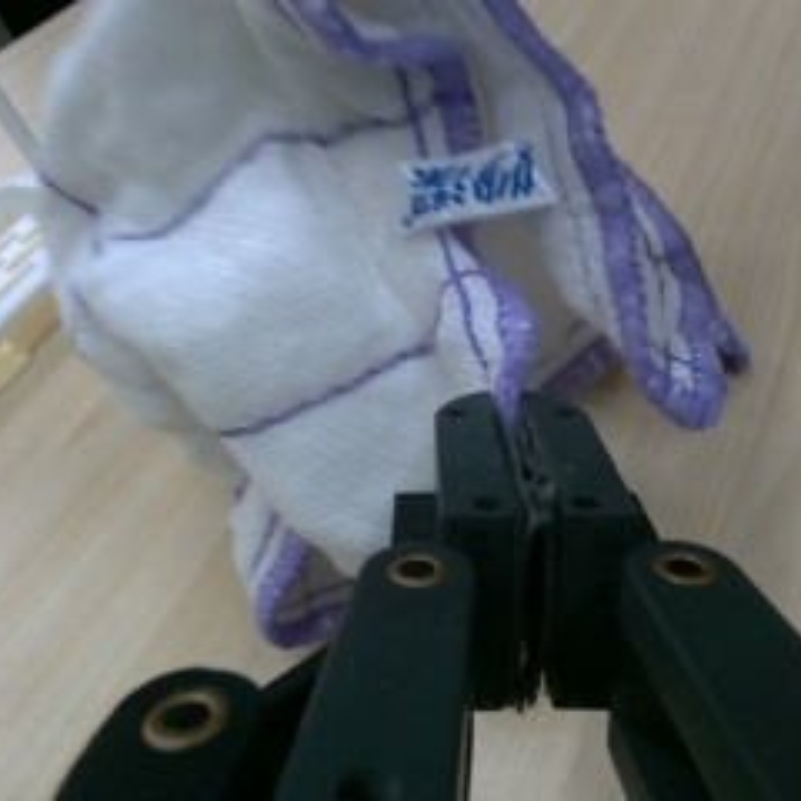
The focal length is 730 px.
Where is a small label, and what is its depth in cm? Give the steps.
Location: (478, 185)
Opposite edges: (410, 199), (534, 172)
Span in the image = √((534 − 410)² + (199 − 172)²) = 127 px
True span ≈ 2.4 cm
Distance = focal length × true span ÷ span in the image = 730 × 2.4 ÷ 127 = 13.8 cm
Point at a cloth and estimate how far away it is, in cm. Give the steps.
Location: (282, 325)
Opposite edges: (105, 378), (596, 107)
Span in the image = √((596 − 105)² + (378 − 107)²) = 561 px
True span ≈ 10.6 cm
Distance = focal length × true span ÷ span in the image = 730 × 10.6 ÷ 561 = 13.8 cm
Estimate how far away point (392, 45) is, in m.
0.116
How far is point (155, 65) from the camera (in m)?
0.105
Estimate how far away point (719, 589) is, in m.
0.068
